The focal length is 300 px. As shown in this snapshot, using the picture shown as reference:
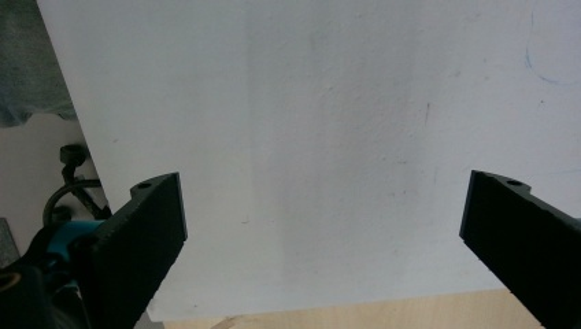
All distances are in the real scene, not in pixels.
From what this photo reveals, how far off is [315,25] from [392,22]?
4.9cm

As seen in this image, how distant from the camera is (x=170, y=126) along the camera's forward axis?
205mm

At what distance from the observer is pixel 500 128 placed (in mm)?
220

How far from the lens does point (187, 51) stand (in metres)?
0.188

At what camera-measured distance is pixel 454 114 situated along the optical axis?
8.41 inches

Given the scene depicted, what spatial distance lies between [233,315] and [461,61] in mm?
299

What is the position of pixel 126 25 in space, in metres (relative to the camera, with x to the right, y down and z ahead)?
(-0.099, -0.085, 0.180)

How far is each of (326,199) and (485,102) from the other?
0.441 ft

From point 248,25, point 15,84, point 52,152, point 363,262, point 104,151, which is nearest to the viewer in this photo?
point 248,25

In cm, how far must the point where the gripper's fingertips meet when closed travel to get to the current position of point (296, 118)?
10.3

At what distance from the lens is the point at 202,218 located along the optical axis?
0.234 meters

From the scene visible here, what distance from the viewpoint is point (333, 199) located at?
23.4 centimetres

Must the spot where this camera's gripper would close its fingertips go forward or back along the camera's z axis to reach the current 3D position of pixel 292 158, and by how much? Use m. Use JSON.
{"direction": "forward", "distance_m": 0.107}

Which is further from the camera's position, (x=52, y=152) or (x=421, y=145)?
(x=52, y=152)

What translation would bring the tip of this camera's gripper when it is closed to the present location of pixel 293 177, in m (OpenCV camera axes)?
(-0.006, 0.003, 0.112)

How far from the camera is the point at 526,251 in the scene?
0.252 feet

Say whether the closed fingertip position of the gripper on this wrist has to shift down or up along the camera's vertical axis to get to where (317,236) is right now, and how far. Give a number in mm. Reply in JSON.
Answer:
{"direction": "down", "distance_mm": 53}

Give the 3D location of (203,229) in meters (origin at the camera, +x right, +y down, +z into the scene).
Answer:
(-0.069, 0.052, 0.237)

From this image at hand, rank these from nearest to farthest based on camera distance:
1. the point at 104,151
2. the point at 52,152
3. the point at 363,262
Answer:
the point at 104,151 → the point at 363,262 → the point at 52,152

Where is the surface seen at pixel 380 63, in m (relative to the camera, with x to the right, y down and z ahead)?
(0.060, -0.067, 0.197)

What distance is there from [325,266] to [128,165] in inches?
7.00

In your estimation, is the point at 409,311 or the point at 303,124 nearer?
the point at 303,124

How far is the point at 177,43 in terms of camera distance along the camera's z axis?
0.186 m

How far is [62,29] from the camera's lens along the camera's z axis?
0.179 m

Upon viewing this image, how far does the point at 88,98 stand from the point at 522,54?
0.292 meters

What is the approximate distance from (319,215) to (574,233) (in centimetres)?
18.1

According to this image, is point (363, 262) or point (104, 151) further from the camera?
point (363, 262)
